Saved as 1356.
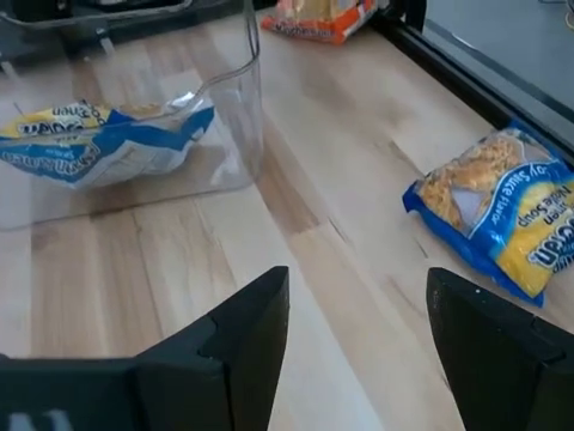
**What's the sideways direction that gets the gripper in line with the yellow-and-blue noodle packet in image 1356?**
Right.

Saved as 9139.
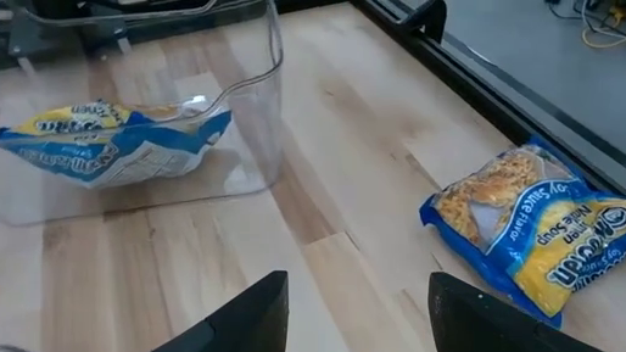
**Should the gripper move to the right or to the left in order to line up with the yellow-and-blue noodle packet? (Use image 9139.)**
Right.

